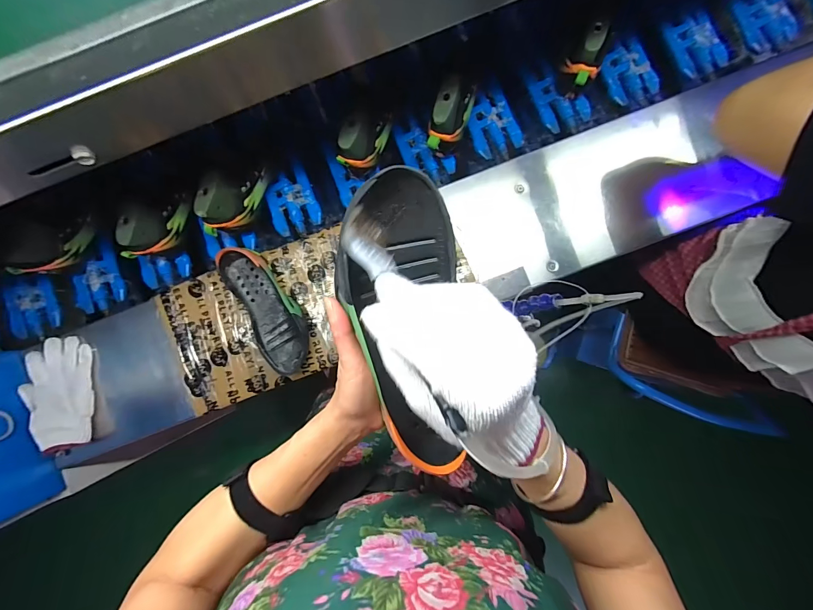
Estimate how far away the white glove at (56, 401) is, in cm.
63.4
